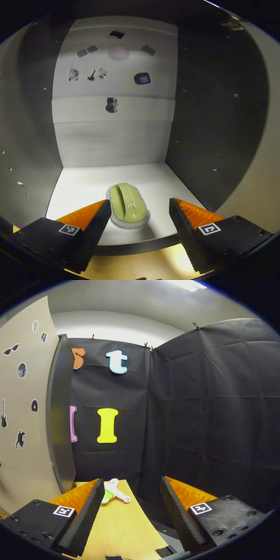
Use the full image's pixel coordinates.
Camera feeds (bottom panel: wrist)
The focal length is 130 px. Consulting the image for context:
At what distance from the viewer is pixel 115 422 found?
3.366 feet

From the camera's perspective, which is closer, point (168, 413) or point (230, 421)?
point (230, 421)

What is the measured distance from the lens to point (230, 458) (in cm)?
53.3

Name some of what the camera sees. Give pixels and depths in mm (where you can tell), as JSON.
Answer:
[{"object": "small toy", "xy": [112, 492], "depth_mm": 568}, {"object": "table", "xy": [121, 528]}, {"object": "cabinet door", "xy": [16, 435]}]

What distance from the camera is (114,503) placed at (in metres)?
0.55

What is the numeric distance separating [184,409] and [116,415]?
0.55m

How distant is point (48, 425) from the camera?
1.205ft

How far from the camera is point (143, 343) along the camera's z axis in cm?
113.4

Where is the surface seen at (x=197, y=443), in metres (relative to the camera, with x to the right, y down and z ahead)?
(0.367, 0.167, 0.727)

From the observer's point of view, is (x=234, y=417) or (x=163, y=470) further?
(x=163, y=470)

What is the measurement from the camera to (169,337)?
1.28 metres

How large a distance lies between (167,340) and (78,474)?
1.94m

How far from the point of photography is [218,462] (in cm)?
58.6

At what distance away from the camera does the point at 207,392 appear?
677 mm

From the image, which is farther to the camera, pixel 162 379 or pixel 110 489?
pixel 162 379

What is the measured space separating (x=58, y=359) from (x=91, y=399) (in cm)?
56.4

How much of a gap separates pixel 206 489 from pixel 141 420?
2.733ft

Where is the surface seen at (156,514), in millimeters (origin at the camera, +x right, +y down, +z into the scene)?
(198, 1103, 943)
